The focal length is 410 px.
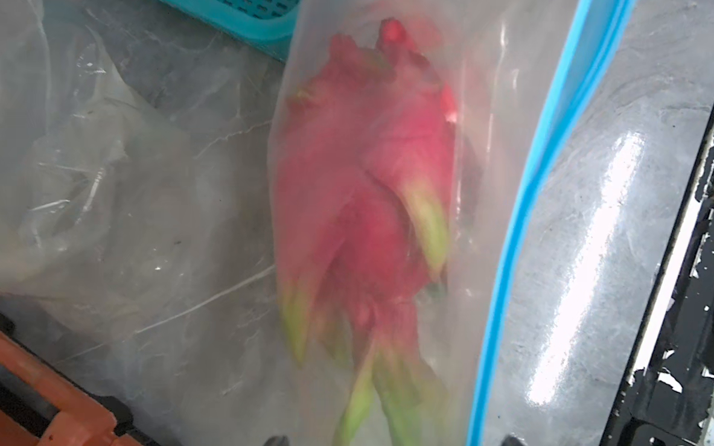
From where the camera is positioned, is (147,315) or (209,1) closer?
(209,1)

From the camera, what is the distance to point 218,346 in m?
0.330

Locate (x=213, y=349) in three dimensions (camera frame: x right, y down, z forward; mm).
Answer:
(-112, 94, 330)

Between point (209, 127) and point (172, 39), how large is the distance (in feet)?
0.282

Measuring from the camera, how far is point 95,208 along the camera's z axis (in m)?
0.213

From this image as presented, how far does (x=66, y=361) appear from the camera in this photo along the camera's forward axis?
344mm

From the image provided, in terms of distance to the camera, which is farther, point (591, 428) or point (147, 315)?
point (147, 315)

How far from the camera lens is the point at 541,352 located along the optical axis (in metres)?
0.298

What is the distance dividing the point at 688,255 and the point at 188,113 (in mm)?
424

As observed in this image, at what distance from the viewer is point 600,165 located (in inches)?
12.41

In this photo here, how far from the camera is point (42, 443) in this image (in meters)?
0.274

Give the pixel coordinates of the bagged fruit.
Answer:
[371,204]

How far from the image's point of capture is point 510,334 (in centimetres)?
30.3

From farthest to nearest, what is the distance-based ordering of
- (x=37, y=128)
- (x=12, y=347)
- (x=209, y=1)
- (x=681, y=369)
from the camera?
(x=12, y=347) > (x=681, y=369) > (x=209, y=1) > (x=37, y=128)

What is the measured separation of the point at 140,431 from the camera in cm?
32.3

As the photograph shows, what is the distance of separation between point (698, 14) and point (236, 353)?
0.465 metres

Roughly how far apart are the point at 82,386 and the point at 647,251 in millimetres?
458

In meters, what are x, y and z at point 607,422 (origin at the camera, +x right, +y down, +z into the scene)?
(0.188, 0.140, 0.285)
